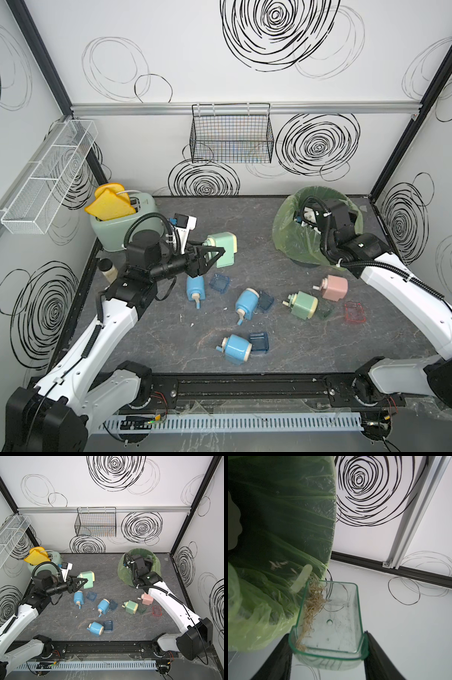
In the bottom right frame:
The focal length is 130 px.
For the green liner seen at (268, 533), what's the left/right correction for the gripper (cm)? left by 12.4 cm
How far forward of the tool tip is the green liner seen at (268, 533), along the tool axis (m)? 0.196 m
